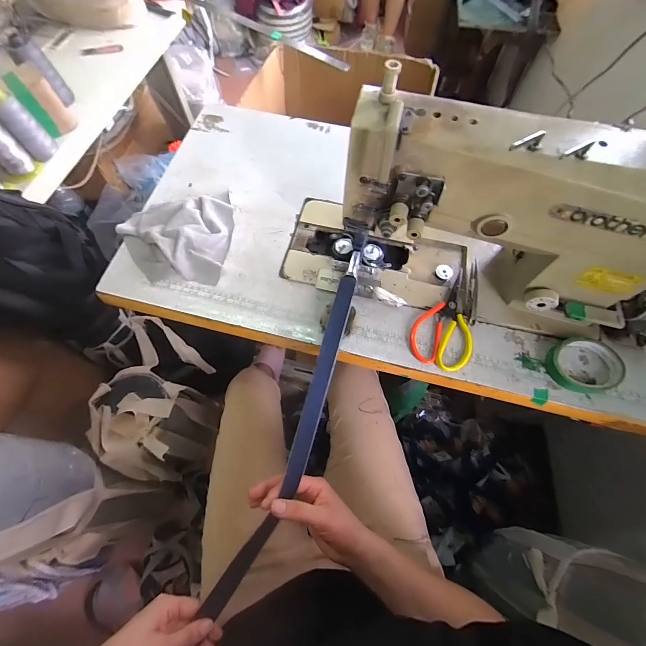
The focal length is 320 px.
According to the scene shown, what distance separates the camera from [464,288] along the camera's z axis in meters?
0.521

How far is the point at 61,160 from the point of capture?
630mm

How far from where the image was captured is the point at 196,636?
1.203 feet

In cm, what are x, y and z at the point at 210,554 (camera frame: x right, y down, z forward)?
(-17.9, 36.7, 50.4)

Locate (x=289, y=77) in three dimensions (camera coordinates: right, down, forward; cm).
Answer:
(-11.4, -84.0, 108.5)

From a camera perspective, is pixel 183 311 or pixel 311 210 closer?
pixel 183 311

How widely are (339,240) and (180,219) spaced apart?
27.0cm

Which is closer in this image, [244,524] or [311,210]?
[244,524]

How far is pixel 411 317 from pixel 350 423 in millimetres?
232

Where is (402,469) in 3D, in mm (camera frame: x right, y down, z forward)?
(142, 262, 567)

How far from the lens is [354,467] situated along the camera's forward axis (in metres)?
0.558

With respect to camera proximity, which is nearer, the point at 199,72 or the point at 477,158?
the point at 477,158

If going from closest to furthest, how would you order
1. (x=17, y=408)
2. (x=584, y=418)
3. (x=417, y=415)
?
(x=584, y=418) → (x=17, y=408) → (x=417, y=415)

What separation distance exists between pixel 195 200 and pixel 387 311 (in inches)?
15.09

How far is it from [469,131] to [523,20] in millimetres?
1359

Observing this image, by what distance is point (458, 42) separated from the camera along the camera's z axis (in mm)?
1527

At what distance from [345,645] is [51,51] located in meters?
1.381

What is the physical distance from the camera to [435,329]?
49.5 centimetres

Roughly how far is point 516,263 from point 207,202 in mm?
514

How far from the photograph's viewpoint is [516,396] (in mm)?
459

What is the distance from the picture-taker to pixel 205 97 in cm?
121.8

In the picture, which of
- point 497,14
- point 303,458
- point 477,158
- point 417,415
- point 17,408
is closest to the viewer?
point 477,158

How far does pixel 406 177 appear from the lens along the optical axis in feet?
1.180
